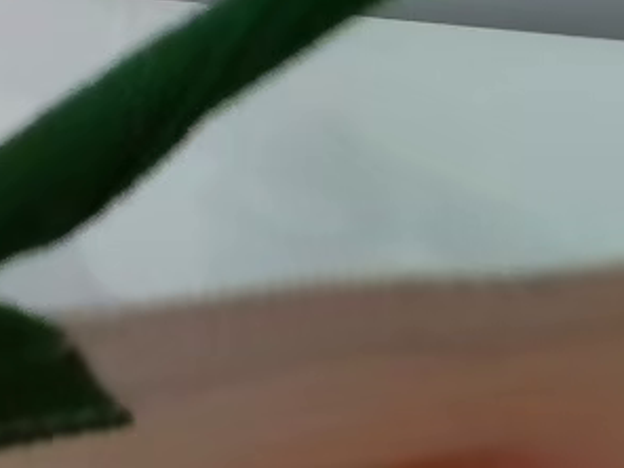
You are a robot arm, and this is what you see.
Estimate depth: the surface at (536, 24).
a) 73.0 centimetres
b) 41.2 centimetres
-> a)
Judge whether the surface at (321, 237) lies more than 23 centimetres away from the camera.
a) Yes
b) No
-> a)
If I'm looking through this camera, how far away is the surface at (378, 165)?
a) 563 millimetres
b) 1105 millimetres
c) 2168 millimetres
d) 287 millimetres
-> a)
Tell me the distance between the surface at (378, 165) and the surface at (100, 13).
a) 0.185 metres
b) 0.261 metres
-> a)
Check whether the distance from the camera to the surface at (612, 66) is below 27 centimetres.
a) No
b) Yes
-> a)
